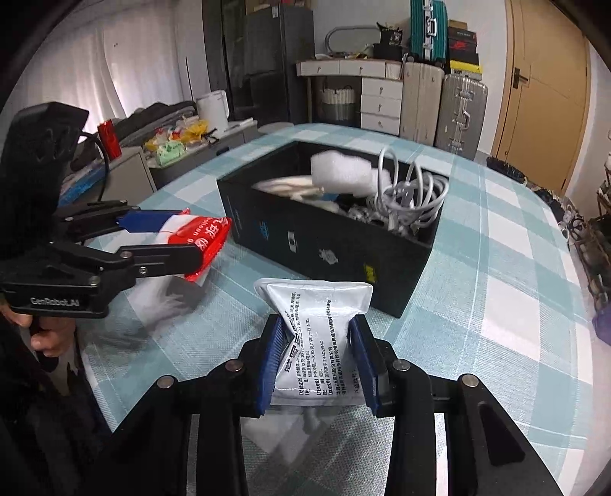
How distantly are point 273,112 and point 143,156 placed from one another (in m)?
1.886

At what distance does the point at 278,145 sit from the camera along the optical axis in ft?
1.454

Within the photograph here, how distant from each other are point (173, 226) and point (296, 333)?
0.119 meters

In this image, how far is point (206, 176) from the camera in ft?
1.169

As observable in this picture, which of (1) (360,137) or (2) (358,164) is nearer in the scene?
(2) (358,164)

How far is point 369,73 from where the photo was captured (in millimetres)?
1356

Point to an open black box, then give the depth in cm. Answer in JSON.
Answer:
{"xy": [325, 244], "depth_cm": 15.9}

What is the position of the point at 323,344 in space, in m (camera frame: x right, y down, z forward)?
(0.003, 0.039, 0.110)

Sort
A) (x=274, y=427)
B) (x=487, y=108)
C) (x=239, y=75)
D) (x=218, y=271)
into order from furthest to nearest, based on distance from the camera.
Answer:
(x=239, y=75), (x=487, y=108), (x=218, y=271), (x=274, y=427)

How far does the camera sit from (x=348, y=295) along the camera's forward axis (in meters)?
0.132

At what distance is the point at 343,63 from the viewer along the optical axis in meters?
1.370

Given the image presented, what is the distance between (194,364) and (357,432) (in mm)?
120

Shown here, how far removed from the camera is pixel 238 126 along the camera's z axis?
0.972 meters

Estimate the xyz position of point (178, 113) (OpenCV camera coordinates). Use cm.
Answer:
(-112.5, -122.5, 136.3)

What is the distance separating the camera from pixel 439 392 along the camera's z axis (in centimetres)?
6.5

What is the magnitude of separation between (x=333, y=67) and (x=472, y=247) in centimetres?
202.5

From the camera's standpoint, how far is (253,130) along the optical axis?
1.026 meters

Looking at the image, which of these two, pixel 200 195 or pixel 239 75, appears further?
pixel 239 75
